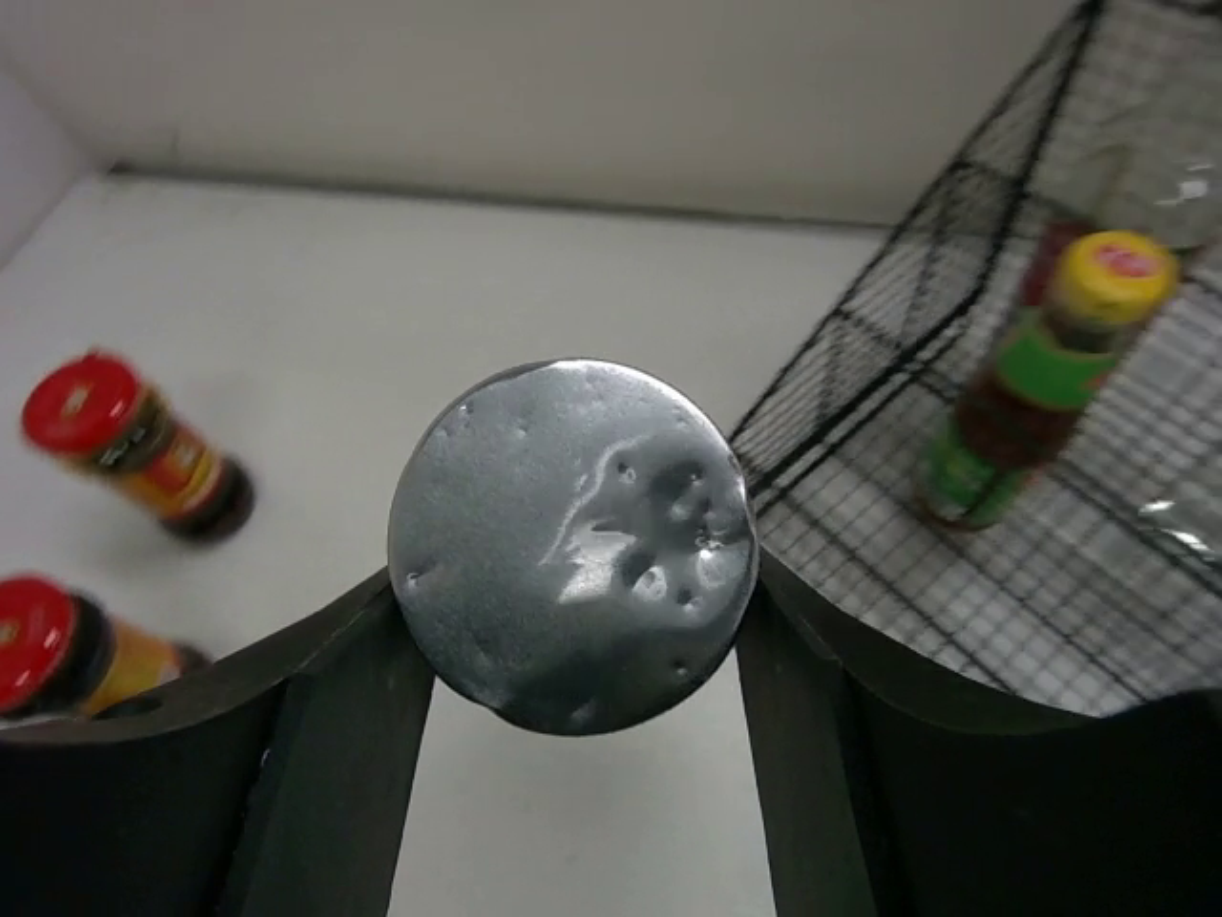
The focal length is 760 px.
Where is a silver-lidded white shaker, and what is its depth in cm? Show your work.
Location: (573, 545)
Endpoints: (572, 360), (572, 734)
Apparent span = 734 − 360 = 374 px
Actual span ≈ 5.8 cm
Depth = focal length × actual span / apparent span = 760 × 5.8 / 374 = 11.8 cm
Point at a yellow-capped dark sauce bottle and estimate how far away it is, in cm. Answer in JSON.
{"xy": [1041, 381], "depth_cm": 29.0}
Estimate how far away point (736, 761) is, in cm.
6.2
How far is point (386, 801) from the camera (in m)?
0.071
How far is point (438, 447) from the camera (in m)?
0.119
